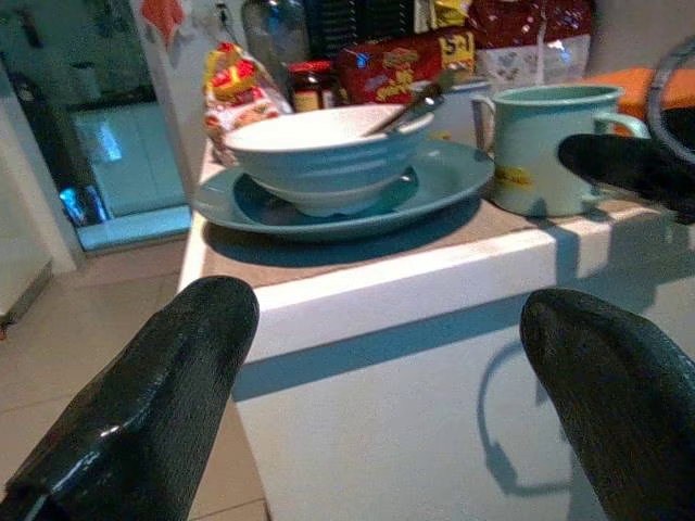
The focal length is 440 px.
**Question:** Depth check: which is nearer the camera, pixel column 237, row 293 or pixel column 286, row 418? Answer in a sentence.
**Answer:** Of pixel column 237, row 293 and pixel column 286, row 418, the lower depth value goes to pixel column 237, row 293.

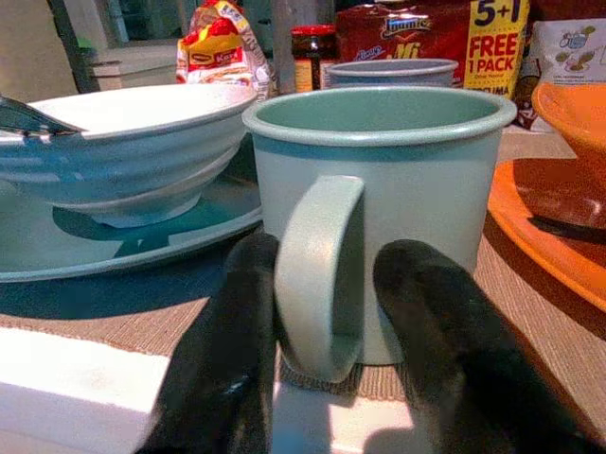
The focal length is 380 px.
**Question:** Depth check: which is nearer the camera, pixel column 417, row 213 or pixel column 583, row 292? Answer in a sentence.
**Answer:** Of pixel column 417, row 213 and pixel column 583, row 292, the lower depth value goes to pixel column 417, row 213.

